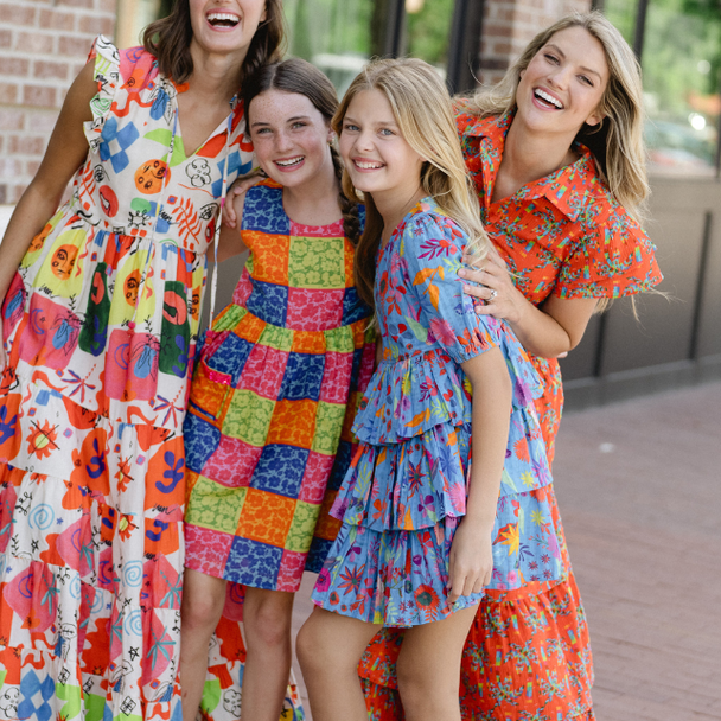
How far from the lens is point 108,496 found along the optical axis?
3.36 m

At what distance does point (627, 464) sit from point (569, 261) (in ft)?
17.8

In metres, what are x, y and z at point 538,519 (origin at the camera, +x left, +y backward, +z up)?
(-0.35, -3.22, -0.31)

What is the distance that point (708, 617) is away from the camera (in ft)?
19.5

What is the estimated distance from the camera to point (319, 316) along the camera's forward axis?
3.30 m

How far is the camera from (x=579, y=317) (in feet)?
10.9

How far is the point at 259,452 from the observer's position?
3.32 metres

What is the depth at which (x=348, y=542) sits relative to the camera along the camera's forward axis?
3.17 meters

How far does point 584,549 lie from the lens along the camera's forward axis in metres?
6.71

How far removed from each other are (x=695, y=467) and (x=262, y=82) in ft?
19.3

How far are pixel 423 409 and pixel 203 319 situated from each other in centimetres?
97

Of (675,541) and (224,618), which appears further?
(675,541)

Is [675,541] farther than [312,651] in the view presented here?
Yes

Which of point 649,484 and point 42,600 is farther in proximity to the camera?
point 649,484

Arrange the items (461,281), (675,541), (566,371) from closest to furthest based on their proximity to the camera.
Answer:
(461,281)
(675,541)
(566,371)

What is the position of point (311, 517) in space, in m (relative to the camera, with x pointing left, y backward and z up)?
(0.10, -3.31, -0.32)

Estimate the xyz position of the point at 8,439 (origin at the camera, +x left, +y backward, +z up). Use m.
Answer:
(0.73, -3.37, -0.16)

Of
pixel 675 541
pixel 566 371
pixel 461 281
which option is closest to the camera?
pixel 461 281

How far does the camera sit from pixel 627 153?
3.28 metres

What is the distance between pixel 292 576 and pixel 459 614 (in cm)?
38

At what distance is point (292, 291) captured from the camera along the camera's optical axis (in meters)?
3.30

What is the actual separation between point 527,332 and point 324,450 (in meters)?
0.47

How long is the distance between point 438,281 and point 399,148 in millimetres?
278
